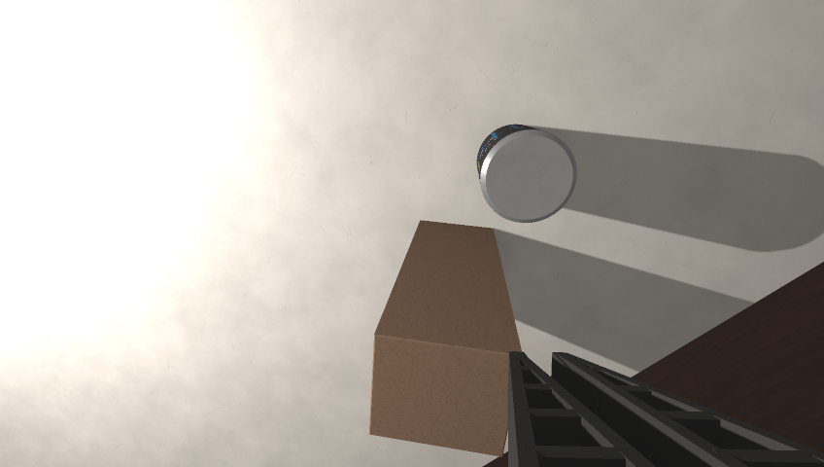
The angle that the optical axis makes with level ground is 70°.
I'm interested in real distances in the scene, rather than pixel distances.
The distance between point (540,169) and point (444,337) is 6.1 inches.
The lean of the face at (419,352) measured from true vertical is 90°.
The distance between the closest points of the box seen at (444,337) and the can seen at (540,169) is 1.5 inches.
